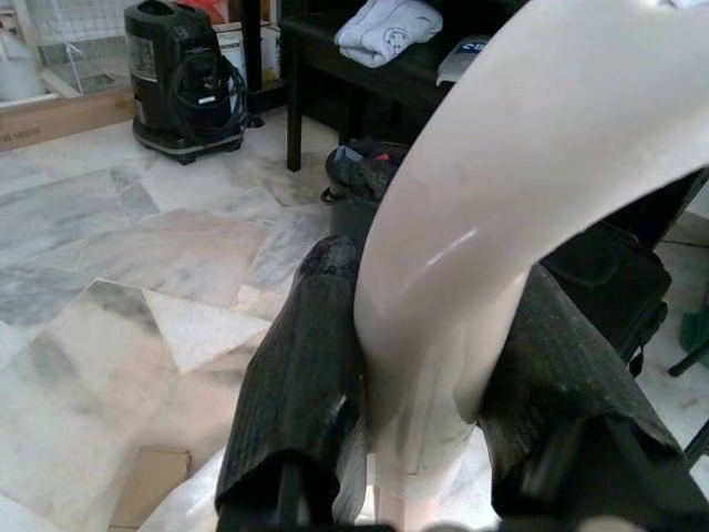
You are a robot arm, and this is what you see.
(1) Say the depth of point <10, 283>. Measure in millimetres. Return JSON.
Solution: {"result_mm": 1022}
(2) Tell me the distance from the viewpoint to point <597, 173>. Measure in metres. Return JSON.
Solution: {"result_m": 0.069}
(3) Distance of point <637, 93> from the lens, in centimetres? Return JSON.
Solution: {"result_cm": 5.9}
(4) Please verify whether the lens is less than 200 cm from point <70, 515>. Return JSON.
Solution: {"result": true}
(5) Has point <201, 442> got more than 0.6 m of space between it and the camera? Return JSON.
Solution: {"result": true}
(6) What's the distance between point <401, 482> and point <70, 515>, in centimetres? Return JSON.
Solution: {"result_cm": 85.2}
